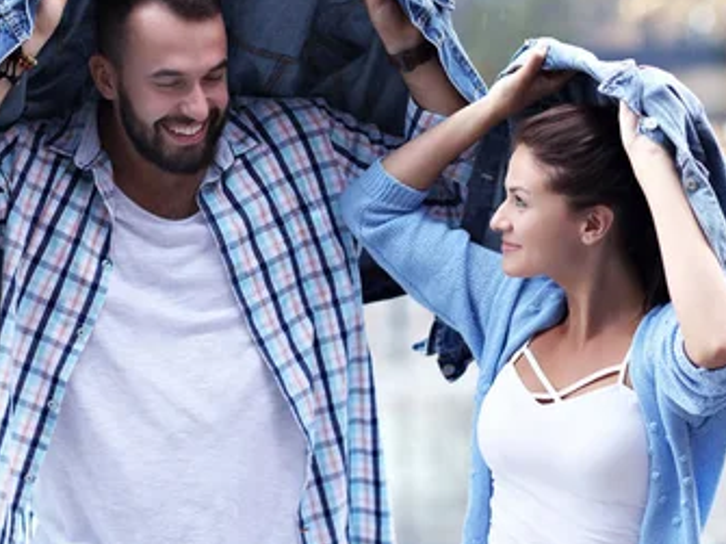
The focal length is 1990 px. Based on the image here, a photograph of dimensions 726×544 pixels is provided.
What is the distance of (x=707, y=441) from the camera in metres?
2.90

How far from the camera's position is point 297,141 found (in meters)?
3.33

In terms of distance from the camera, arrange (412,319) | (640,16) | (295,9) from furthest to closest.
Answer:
(640,16), (412,319), (295,9)

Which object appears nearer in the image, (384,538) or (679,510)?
(679,510)

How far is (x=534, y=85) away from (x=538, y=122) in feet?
0.46

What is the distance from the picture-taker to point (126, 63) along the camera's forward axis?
3.05m

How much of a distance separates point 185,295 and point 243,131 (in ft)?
1.04

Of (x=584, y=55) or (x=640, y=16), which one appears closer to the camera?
(x=584, y=55)

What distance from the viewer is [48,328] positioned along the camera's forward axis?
306cm

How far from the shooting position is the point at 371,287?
3.49 m

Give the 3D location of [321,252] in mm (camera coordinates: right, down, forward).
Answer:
(-68, -32, 3273)

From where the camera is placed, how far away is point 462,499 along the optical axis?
905cm

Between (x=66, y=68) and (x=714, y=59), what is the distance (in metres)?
59.0

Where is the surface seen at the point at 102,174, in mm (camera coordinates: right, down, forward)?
(-409, -153, 3125)

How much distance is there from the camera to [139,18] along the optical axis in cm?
302

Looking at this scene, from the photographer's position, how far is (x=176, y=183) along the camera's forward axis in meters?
3.15

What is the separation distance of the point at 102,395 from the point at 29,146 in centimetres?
43

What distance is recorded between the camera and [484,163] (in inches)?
132

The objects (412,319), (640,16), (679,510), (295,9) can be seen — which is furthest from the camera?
(640,16)

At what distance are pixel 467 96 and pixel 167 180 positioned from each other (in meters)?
0.52

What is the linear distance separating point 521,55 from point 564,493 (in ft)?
2.29

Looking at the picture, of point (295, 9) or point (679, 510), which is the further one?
point (295, 9)

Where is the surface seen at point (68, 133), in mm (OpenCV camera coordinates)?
(-476, -224, 3215)
